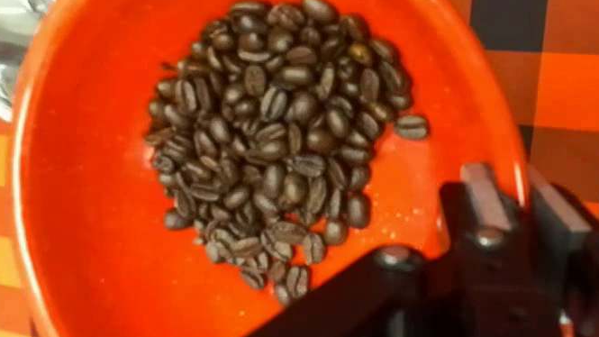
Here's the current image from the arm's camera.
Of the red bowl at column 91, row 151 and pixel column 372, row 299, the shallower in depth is pixel column 372, row 299.
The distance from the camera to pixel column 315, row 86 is two hundred four millimetres.
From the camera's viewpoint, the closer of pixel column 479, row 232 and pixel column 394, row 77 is pixel column 479, row 232.
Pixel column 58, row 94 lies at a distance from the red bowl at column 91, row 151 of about twenty-five millimetres.
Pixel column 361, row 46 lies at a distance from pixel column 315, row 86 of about nineteen millimetres.
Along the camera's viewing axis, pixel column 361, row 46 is one hundred ninety-eight millimetres out.
